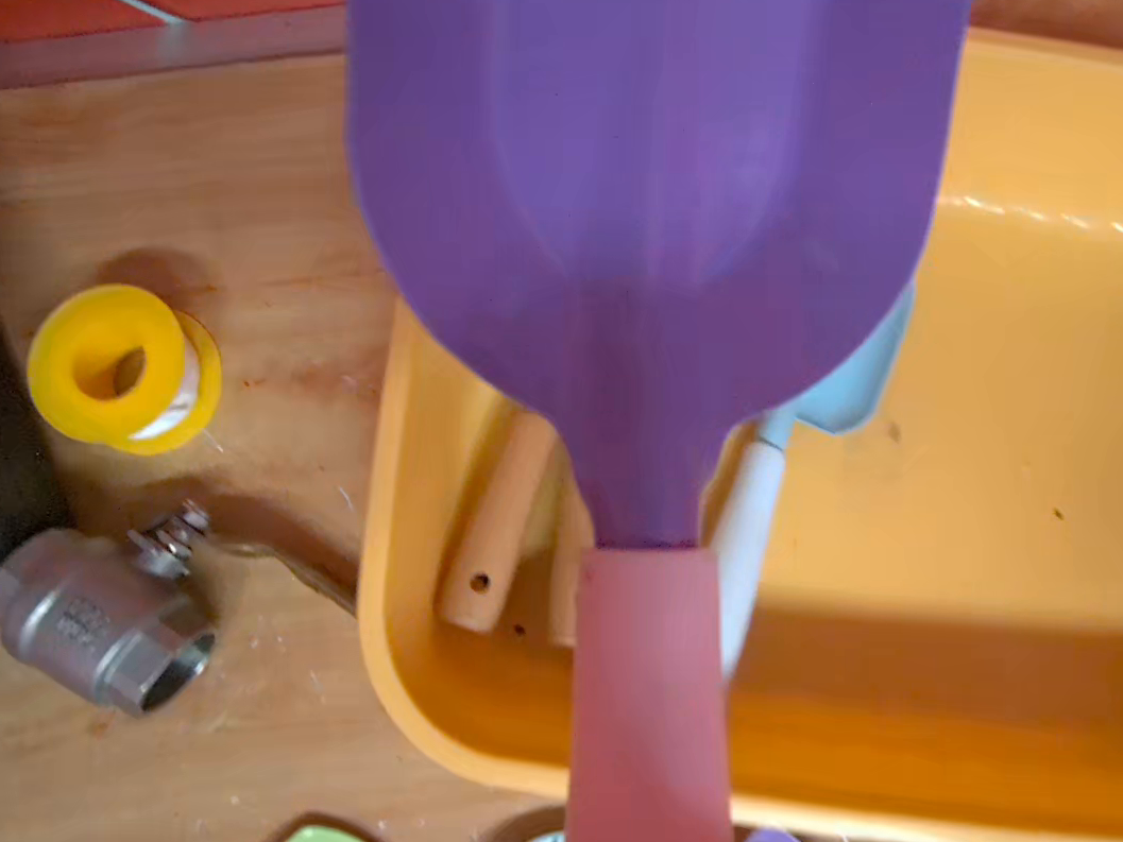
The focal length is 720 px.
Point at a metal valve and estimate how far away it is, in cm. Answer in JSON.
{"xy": [98, 617], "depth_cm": 24.0}
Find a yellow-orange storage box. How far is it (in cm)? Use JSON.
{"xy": [1102, 529], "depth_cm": 29.9}
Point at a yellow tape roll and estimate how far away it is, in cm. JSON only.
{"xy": [124, 370], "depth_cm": 28.0}
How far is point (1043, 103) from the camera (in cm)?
25.8
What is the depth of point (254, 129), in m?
0.308
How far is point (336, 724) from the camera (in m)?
0.280
